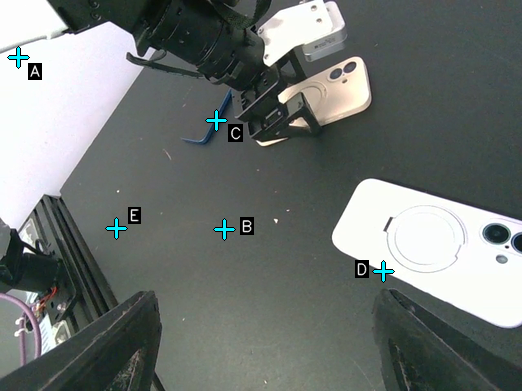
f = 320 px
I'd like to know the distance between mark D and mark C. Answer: Approx. 13 inches
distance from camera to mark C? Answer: Approx. 20 inches
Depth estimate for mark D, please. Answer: Approx. 11 inches
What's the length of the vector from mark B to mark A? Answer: Approx. 25 inches
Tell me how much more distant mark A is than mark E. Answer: Approx. 5 inches
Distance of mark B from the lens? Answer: Approx. 16 inches
